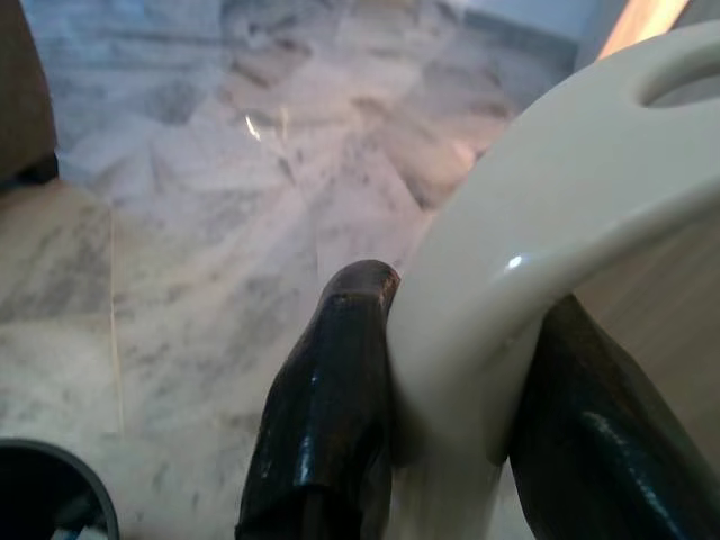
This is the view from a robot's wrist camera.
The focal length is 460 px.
Input: Is point (95, 291) nearer the camera than point (224, 457), or is it the reverse? Reply in plain English.
Output: It's point (224, 457).
Input: Is point (419, 197) nearer the camera than point (19, 46), or is it the reverse? Reply in plain English.
Output: It's point (19, 46).
Input: Is point (110, 219) nearer the camera than point (232, 342), or is it the reverse? Reply in plain English.
Output: It's point (232, 342).
Input: Tell me how far into the scene point (25, 62) sits, measured from the camera. Give it in cm. Reply in plain English.
Output: I'd say 87.9 cm.
Input: Give an estimate of the distance between point (224, 457) and point (419, 197). Give it in cm. Reply in plain English.
Output: 83.2 cm
